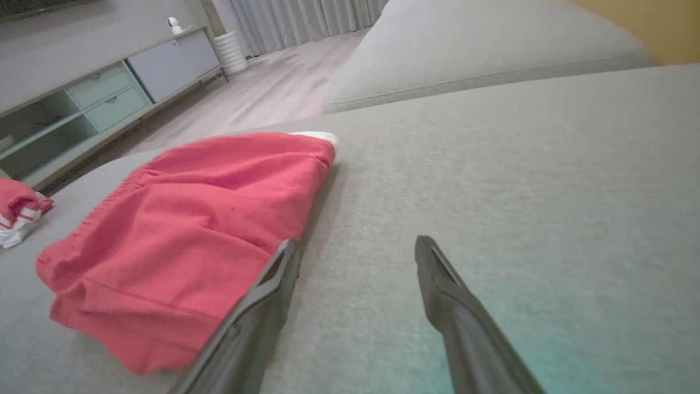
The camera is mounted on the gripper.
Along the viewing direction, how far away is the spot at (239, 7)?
The distance from the camera to the spot at (239, 7) is 350 centimetres.

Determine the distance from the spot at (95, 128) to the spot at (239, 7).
distance from the spot at (95, 128) to the spot at (239, 7) is roughly 250 centimetres

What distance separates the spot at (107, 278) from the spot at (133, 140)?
The vector from the spot at (107, 278) to the spot at (133, 140) has a length of 251 centimetres.

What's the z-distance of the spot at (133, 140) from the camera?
The camera is separated from the spot at (133, 140) by 212 centimetres.

